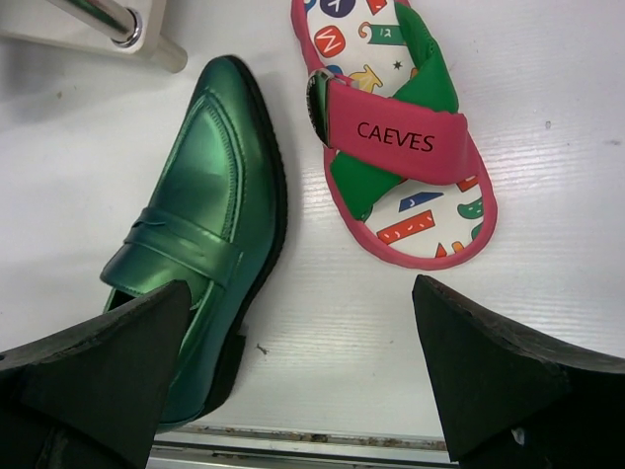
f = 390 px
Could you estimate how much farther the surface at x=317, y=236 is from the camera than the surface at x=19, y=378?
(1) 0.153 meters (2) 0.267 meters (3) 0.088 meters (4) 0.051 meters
2
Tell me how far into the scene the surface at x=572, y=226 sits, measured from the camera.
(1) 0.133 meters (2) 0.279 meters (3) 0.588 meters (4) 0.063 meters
2
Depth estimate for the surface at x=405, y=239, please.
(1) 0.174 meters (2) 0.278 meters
2
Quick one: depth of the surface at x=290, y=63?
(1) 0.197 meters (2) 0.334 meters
2
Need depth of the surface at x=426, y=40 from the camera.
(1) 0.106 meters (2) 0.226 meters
2
